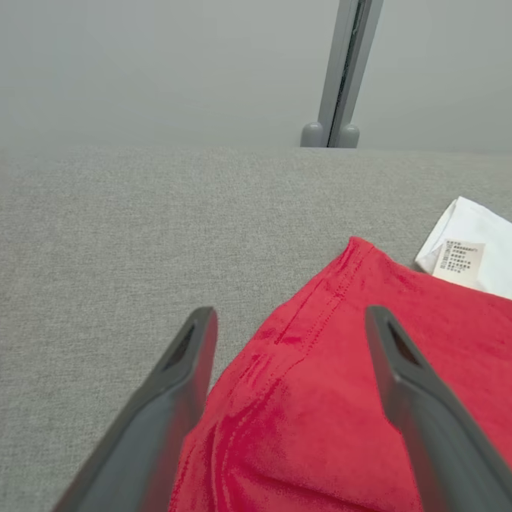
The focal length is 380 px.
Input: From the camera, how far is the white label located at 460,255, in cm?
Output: Approximately 23.5 centimeters.
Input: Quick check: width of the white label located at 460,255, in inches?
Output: Looks like 1.0 inches.
